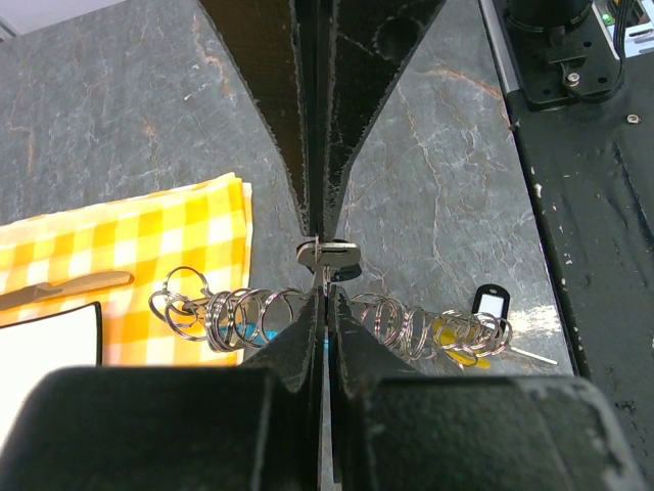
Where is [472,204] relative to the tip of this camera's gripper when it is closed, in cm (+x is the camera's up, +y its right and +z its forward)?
(5.2, 11.0, 16.0)

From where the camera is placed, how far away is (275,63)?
0.253 ft

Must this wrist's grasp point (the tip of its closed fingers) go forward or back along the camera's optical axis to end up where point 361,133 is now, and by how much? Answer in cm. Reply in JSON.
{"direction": "back", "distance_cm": 5.5}

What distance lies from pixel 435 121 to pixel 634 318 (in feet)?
0.687

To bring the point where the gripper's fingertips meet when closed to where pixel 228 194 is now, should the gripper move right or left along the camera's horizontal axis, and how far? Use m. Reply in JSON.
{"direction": "left", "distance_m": 0.092}

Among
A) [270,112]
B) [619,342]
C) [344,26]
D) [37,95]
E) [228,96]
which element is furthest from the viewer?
[37,95]

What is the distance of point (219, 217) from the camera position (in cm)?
36.0

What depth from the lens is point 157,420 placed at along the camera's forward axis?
31 millimetres

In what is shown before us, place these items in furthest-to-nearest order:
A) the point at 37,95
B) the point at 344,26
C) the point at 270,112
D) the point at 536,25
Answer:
1. the point at 37,95
2. the point at 536,25
3. the point at 270,112
4. the point at 344,26

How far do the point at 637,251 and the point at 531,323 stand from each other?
0.278ft

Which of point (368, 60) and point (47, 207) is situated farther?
point (47, 207)

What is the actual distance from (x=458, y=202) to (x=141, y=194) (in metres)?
0.312

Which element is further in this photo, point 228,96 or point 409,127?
point 228,96

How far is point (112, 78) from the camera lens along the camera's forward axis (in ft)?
1.679

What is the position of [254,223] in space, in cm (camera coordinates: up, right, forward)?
(2.1, -6.9, 35.8)

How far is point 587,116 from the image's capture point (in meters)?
0.309

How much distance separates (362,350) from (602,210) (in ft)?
0.881

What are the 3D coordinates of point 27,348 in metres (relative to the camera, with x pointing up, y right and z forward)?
(-0.090, -0.270, 0.349)

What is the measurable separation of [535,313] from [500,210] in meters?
0.081

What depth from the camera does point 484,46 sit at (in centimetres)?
36.8

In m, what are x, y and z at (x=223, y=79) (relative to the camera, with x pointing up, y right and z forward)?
(0.189, -0.124, 0.450)

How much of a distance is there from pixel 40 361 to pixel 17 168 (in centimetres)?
28.4

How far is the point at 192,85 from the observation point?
46.1 centimetres

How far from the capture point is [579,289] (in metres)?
0.264

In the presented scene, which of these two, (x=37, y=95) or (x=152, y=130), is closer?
(x=152, y=130)

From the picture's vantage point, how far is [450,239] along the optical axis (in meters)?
0.303

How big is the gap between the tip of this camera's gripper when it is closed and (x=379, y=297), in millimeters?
143
